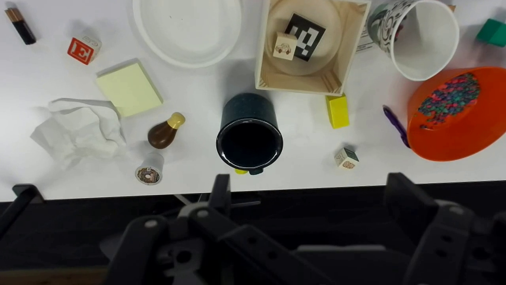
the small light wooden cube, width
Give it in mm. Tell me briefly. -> It's about 30mm across.
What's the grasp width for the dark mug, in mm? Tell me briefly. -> I'd put it at 98mm.
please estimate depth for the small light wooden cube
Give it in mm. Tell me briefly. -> 416mm from the camera.
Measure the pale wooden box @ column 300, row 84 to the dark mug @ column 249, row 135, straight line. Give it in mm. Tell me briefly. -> Around 123mm, point to point.
